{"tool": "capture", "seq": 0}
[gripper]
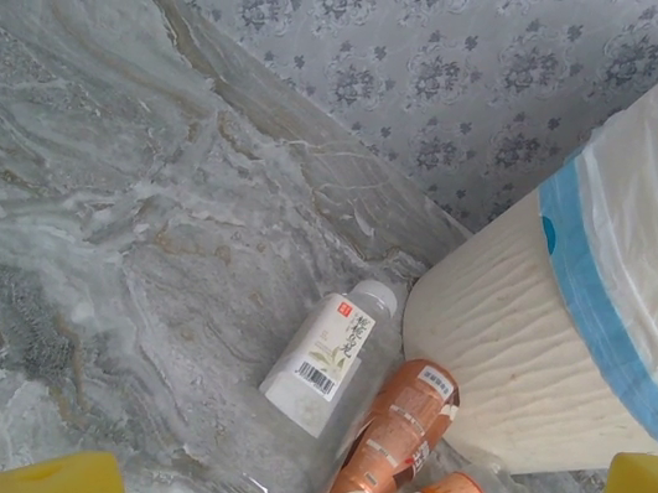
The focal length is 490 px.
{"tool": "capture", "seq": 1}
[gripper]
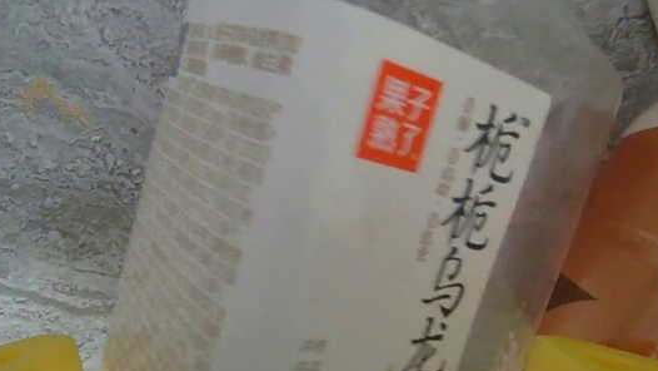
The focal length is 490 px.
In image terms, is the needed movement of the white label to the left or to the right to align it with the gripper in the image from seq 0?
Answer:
Left.
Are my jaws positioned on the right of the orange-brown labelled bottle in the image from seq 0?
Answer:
No.
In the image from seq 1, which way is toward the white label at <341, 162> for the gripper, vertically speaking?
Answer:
Up.
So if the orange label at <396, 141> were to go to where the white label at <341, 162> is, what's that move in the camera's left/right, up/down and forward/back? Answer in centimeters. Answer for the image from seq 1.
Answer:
0.7 centimeters left, 0.3 centimeters down, 0.1 centimeters back.
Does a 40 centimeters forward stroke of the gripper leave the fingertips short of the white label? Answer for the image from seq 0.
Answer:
No.
